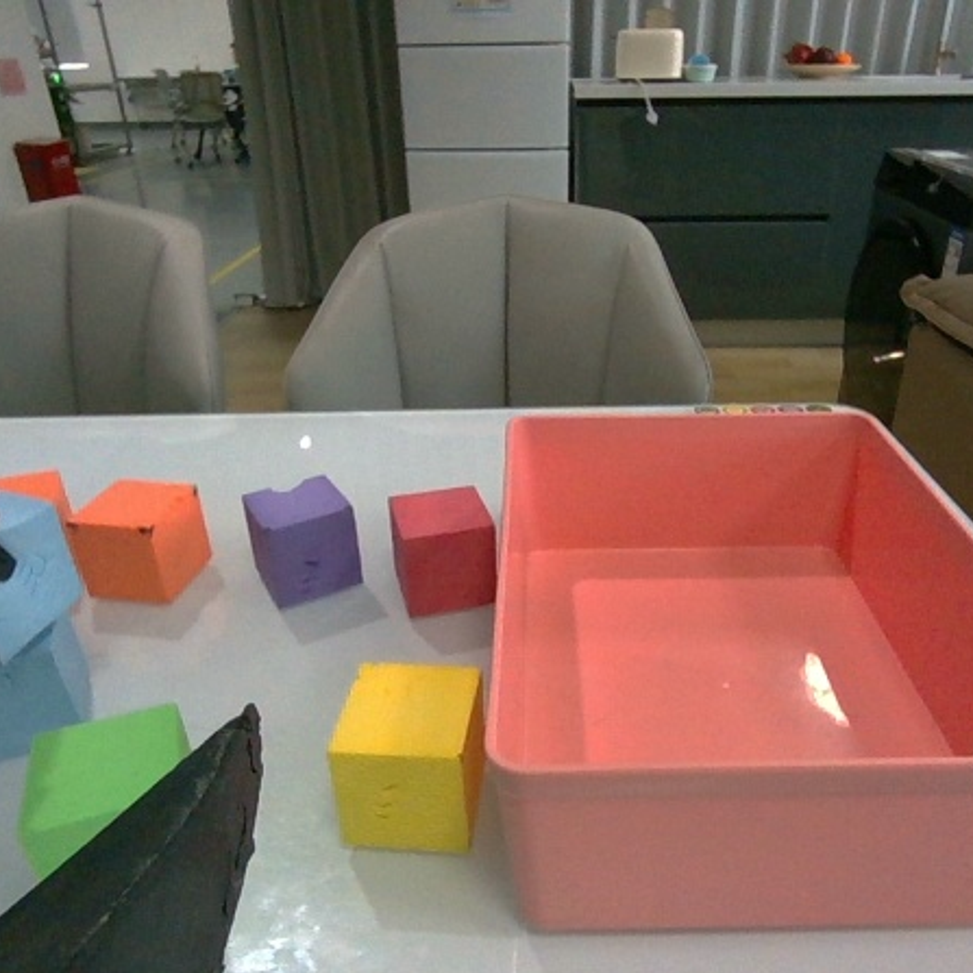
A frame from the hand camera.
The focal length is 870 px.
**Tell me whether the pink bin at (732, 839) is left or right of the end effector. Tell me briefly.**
Easy: right.

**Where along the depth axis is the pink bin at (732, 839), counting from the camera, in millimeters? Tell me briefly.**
331 mm from the camera.

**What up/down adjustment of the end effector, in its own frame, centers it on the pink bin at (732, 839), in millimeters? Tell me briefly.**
About 198 mm down.

